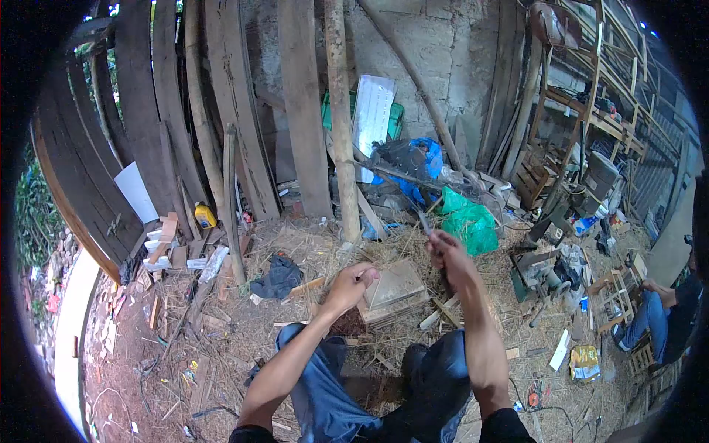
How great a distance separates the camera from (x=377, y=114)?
1.232 metres

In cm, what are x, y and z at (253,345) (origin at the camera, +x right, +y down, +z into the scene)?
(-47.4, 50.8, 80.7)

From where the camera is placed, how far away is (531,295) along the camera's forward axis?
850mm

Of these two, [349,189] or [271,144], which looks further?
[271,144]

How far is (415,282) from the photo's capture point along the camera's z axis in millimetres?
778

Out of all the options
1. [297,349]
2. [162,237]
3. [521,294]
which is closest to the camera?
[297,349]

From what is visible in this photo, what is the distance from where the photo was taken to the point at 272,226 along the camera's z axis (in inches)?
49.45

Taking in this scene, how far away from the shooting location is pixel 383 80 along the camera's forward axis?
1.181 metres

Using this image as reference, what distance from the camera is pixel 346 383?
75.5 cm

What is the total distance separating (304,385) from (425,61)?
164.1 centimetres

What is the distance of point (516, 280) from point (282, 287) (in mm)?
1085

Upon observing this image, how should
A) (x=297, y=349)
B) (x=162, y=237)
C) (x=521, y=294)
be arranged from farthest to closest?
(x=162, y=237) → (x=521, y=294) → (x=297, y=349)

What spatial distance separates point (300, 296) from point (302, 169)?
651mm

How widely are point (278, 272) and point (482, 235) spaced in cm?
97.8

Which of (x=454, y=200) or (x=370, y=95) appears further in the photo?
(x=370, y=95)

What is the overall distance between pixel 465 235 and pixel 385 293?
50.2 centimetres

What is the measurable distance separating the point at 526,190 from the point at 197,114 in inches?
86.84

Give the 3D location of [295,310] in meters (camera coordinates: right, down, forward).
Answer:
(-0.297, 0.363, 0.929)

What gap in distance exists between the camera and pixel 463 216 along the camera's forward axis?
1.036 meters

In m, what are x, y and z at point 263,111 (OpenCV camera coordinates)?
(-0.635, -0.737, 1.209)

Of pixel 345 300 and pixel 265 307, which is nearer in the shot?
pixel 345 300

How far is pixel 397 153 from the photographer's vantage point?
115.1 cm

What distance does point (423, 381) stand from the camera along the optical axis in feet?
2.164
